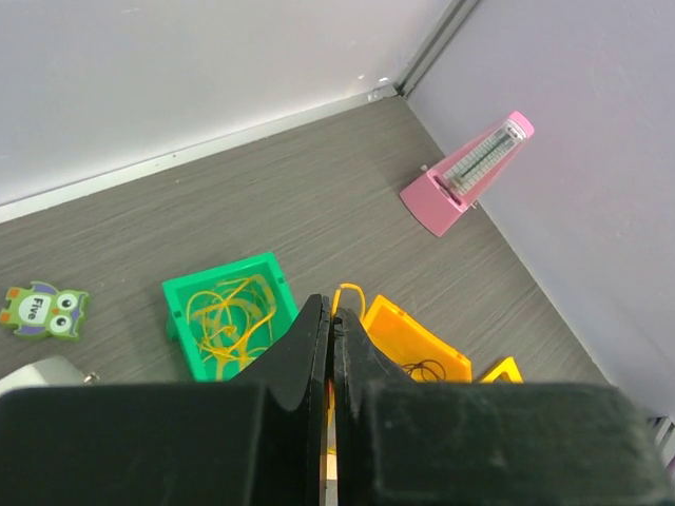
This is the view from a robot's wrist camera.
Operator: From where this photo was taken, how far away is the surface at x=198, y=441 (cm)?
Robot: 3.2 cm
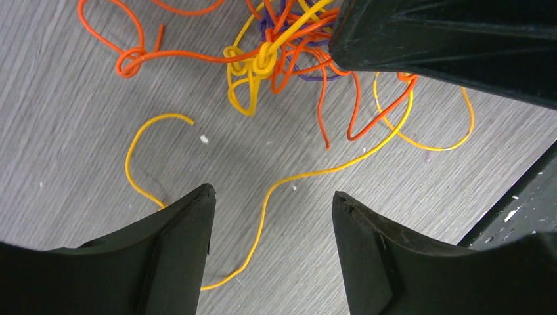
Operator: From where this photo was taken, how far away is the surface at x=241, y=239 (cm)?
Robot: 18.6 cm
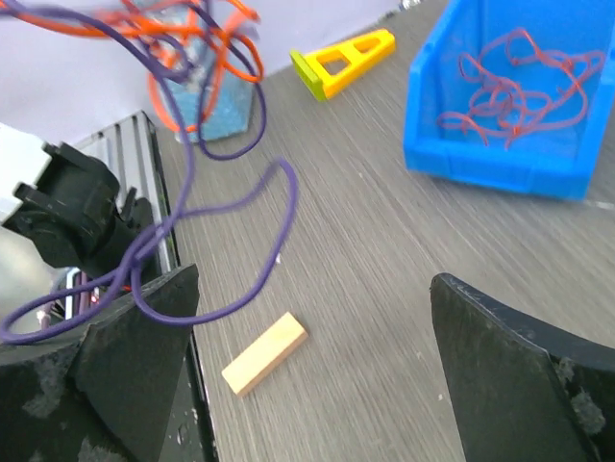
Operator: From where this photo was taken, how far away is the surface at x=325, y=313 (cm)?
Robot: 36.6 cm
